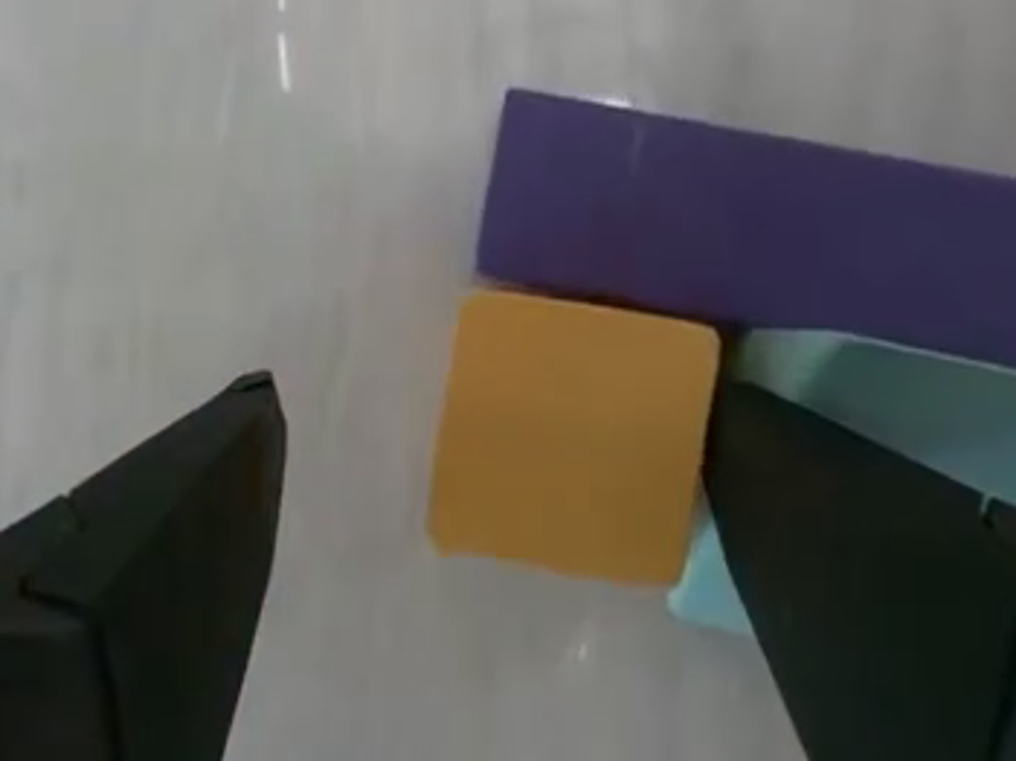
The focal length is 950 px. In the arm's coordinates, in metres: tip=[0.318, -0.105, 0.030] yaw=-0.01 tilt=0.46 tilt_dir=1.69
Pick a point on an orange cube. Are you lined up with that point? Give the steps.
Orange cube: pixel (576, 434)
Spot straight below the gripper: (499, 417)
Offset right in the image ≈ 0.009 m
Offset up in the image ≈ -0.002 m
Image right, in the arm's axes = (cos(yaw), sin(yaw)) = (cos(-0.01), sin(-0.01)) = (1.000, -0.010)
Image up, in the arm's axes = (-sin(yaw), cos(yaw)) = (0.010, 1.000)
Move = offset right · image right + offset up · image up = 0.009 · (1.000, -0.010) + (-0.002) · (0.010, 1.000) = (0.009, -0.002) m
Target = tip + move = (0.318, -0.105) + (0.009, -0.002) = (0.327, -0.107) m
Length of the move = √(0.009² + (-0.002)²) = 0.009 m
Lined up (within 0.02 m)? 0.009 < 0.02, so yes
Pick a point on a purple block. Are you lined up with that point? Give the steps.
Purple block: pixel (796, 228)
Spot straight below the gripper: (499, 417)
Offset right in the image ≈ 0.038 m
Offset up in the image ≈ 0.022 m
Image right, in the arm's axes = (cos(yaw), sin(yaw)) = (cos(-0.01), sin(-0.01)) = (1.000, -0.010)
Image up, in the arm's axes = (-sin(yaw), cos(yaw)) = (0.010, 1.000)
Move = offset right · image right + offset up · image up = 0.038 · (1.000, -0.010) + 0.022 · (0.010, 1.000) = (0.038, 0.022) m
Target = tip + move = (0.318, -0.105) + (0.038, 0.022) = (0.356, -0.083) m
Length of the move = √(0.038² + 0.022²) = 0.044 m
Lined up (within 0.02 m)? 0.044 ≥ 0.02, so no
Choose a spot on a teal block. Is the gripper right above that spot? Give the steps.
Teal block: pixel (912, 419)
Spot straight below the gripper: (499, 417)
Offset right in the image ≈ 0.048 m
Offset up in the image ≈ -0.001 m
Image right, in the arm's axes = (cos(yaw), sin(yaw)) = (cos(-0.01), sin(-0.01)) = (1.000, -0.010)
Image up, in the arm's axes = (-sin(yaw), cos(yaw)) = (0.010, 1.000)
Move = offset right · image right + offset up · image up = 0.048 · (1.000, -0.010) + (-0.001) · (0.010, 1.000) = (0.048, -0.001) m
Target = tip + move = (0.318, -0.105) + (0.048, -0.001) = (0.366, -0.106) m
Length of the move = √(0.048² + (-0.001)²) = 0.048 m
Lined up (within 0.02 m)? 0.048 ≥ 0.02, so no
